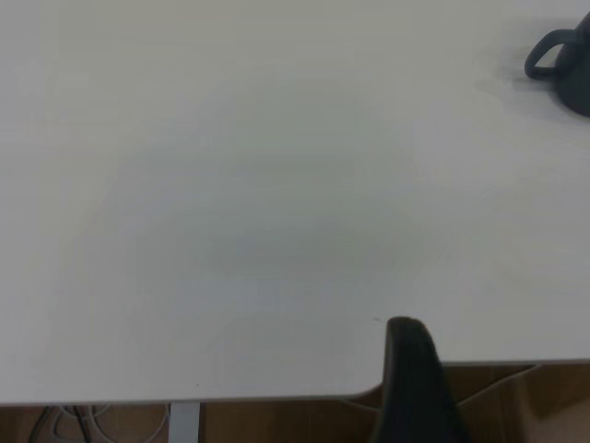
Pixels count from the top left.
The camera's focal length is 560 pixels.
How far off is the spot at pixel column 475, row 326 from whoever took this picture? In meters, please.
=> It's 0.476 m away.
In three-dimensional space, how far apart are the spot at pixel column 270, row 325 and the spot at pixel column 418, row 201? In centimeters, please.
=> Around 17.8 cm, point to point.
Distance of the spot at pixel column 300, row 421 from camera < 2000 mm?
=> Yep
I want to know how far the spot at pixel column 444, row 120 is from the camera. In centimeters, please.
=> It's about 56.0 cm away.
